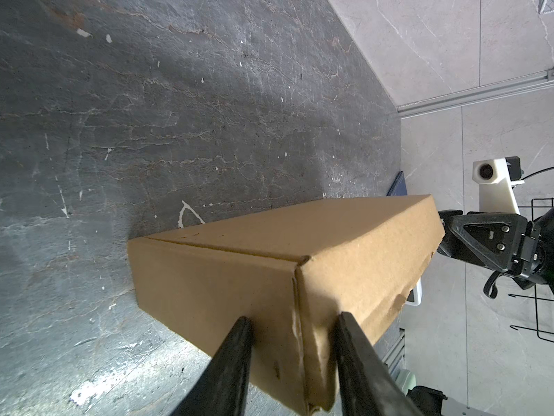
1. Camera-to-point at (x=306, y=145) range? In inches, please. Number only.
14
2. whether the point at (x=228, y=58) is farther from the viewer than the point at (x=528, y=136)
No.
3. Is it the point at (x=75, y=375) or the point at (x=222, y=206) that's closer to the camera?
point at (x=75, y=375)
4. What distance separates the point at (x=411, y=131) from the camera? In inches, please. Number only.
32
